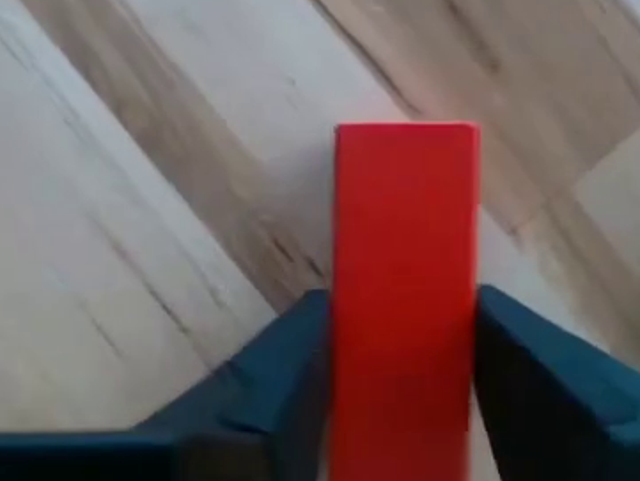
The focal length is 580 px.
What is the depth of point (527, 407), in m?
0.077
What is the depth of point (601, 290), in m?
0.106
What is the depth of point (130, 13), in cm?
11.1
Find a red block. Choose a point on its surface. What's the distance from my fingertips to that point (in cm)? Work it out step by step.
Where the fingertips would meet: at (405, 311), depth ≈ 10.9 cm
Red block: at (405, 164), depth ≈ 9.1 cm
Forward = object depth − fingertip depth = 9.1 − 10.9 = -1.8 cm
Right of the fingertips ≈ -0.2 cm
Down from the fingertips ≈ -2.6 cm
Total distance = √(forward² + right² + down²) = √((-1.8)² + (-0.2)² + (-2.6)²) = 3.2 cm
